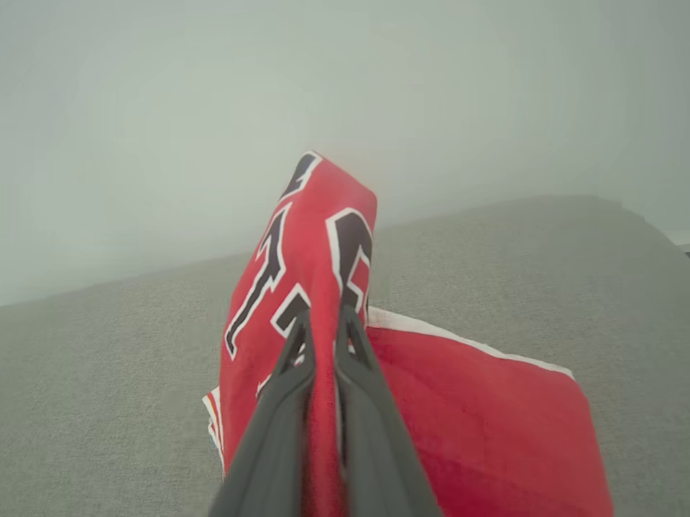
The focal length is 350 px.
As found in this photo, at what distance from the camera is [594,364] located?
0.256 metres

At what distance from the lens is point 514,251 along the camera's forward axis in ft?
1.171

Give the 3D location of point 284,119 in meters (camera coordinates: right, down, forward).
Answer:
(-0.080, -0.180, 0.469)

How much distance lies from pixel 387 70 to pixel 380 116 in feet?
0.170

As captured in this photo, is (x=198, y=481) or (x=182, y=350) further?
(x=182, y=350)

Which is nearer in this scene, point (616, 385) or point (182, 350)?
point (616, 385)

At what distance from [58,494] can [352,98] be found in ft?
1.621

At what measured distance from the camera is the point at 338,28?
408mm

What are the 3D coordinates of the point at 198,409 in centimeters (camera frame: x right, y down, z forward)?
(-12.3, 12.7, 28.2)

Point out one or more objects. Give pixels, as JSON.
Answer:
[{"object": "garment", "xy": [307, 259]}]

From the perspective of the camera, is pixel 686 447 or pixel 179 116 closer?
pixel 686 447

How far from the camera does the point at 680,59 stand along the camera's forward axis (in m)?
0.404

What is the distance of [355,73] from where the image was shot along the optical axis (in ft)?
1.425

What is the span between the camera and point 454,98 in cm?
44.4

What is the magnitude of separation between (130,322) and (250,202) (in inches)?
9.29

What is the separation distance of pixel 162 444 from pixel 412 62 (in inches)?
18.15

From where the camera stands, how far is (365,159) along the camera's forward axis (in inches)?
19.42

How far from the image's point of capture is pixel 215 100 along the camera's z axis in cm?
45.6
